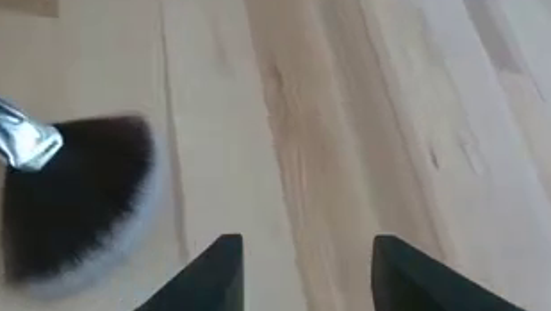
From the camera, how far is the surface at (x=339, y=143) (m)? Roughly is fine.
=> 0.26 metres.
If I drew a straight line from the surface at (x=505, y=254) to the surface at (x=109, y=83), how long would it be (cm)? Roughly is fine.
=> 20 centimetres.
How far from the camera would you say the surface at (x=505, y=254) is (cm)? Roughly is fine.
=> 28 centimetres.
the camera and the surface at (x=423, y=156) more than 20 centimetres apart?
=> Yep.
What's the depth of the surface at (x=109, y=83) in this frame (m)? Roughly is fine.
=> 0.21 metres.
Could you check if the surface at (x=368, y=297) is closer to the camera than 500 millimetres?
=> Yep.
